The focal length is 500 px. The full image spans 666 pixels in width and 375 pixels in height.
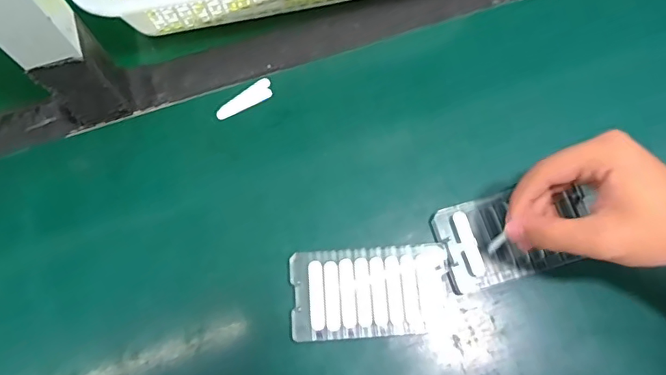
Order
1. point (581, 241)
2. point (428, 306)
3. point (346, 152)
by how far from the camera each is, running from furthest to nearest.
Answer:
point (346, 152), point (428, 306), point (581, 241)

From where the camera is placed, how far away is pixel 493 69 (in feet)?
1.514

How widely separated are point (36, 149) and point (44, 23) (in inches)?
6.25

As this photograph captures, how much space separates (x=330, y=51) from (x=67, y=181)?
25.7 centimetres

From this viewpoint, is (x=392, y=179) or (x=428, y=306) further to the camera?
(x=392, y=179)

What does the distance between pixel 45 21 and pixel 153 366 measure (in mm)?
254

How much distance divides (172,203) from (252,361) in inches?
5.76

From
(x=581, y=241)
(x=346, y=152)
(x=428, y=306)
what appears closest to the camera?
(x=581, y=241)

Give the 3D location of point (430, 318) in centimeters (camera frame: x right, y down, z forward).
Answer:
(7.5, 10.0, 38.5)

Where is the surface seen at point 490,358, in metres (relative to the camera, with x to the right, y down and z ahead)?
(0.119, 0.129, 0.380)

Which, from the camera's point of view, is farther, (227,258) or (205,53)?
(205,53)

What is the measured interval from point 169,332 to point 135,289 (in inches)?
1.77

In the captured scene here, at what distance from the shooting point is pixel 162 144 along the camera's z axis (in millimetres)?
437

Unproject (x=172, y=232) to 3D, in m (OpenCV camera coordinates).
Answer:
(-0.133, 0.037, 0.417)

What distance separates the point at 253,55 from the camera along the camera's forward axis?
0.460 metres

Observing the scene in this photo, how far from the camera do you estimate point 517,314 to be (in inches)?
15.22

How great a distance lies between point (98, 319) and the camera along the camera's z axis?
395 millimetres

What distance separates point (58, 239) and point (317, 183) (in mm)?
220

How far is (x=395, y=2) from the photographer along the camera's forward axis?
0.471 meters

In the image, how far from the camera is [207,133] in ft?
1.432

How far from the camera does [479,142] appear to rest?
0.453 meters

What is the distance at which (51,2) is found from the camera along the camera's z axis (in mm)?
332

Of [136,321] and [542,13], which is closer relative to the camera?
[136,321]
